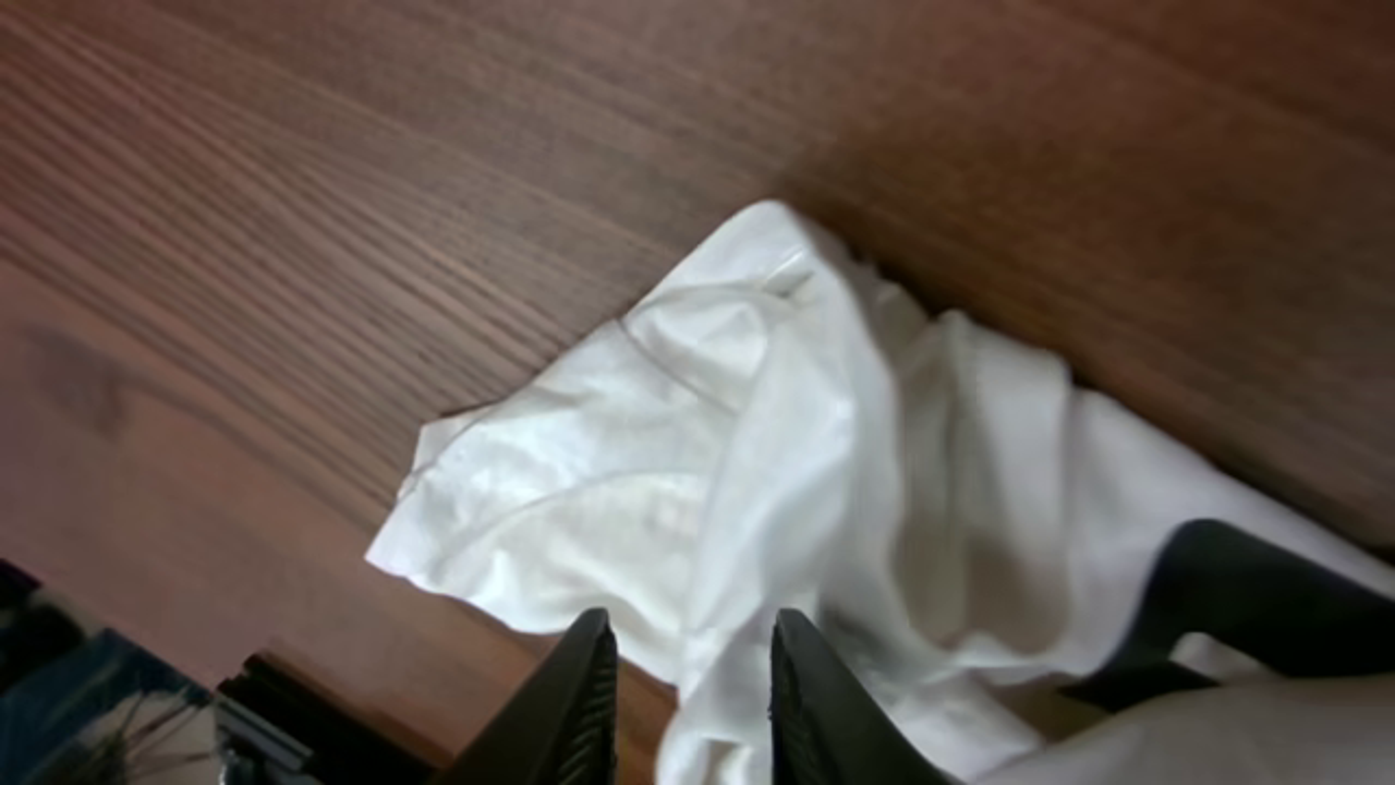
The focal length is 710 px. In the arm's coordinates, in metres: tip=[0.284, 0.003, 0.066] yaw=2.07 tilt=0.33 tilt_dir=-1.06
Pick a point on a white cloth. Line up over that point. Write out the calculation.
White cloth: pixel (792, 445)
Spot straight below the gripper: (768, 482)
Gap right in the picture ≈ 0.004 m
Gap up in the picture ≈ 0.007 m
Picture right, in the arm's axes = (cos(yaw), sin(yaw)) = (cos(2.07), sin(2.07)) = (-0.479, 0.878)
Picture up, in the arm's axes = (-sin(yaw), cos(yaw)) = (-0.878, -0.479)
Move = gap right × picture right + gap up × picture up = 0.004 × (-0.479, 0.878) + 0.007 × (-0.878, -0.479) = (-0.008, 0.000) m
Target = tip + move = (0.284, 0.003) + (-0.008, 0.000) = (0.276, 0.003) m
Length of the move = √((-0.008)² + 0.000²) = 0.008 m
Lined up to begin with (within 0.02 m)? 0.008 < 0.02, so yes
